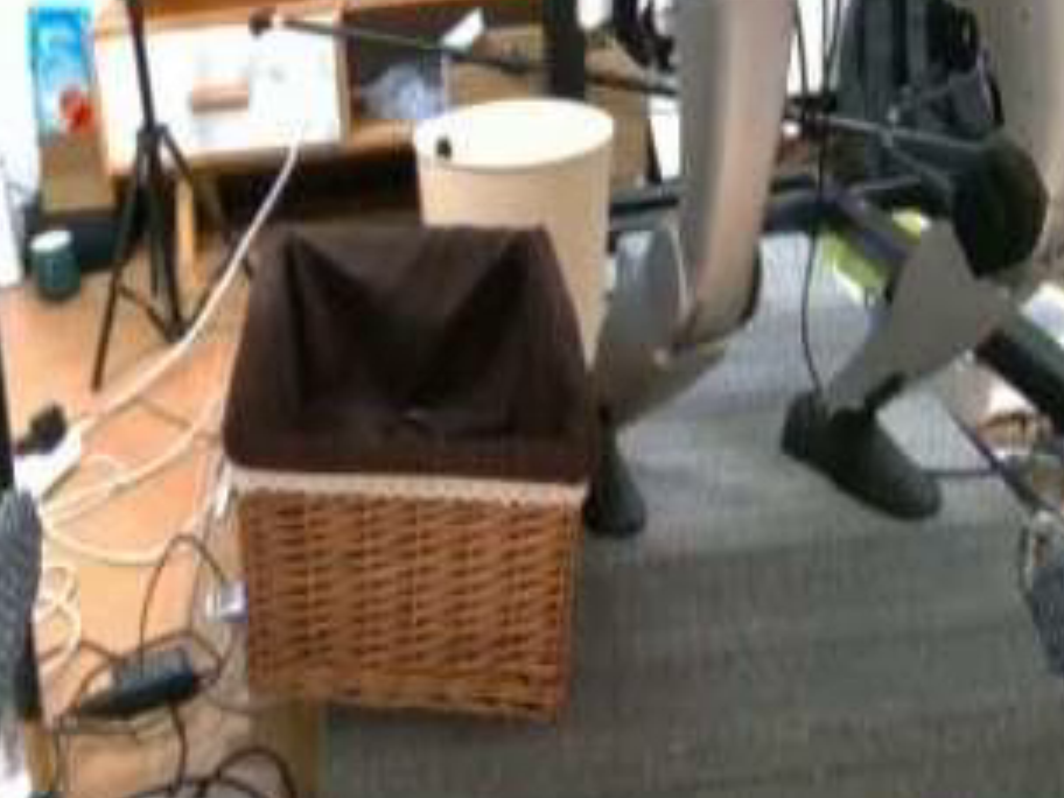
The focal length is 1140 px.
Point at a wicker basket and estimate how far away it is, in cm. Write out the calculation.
Location: (404, 589)
Opposite edges: (246, 582), (571, 603)
Size in the image = √((571 − 246)² + (603 − 582)²) = 326 px
Physical size ≈ 29.1 cm
Depth = focal length × physical size ÷ size in the image = 1140 × 29.1 ÷ 326 = 101.8 cm
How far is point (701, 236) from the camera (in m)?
1.037
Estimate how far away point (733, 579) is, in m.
1.191
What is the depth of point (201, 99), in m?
2.272
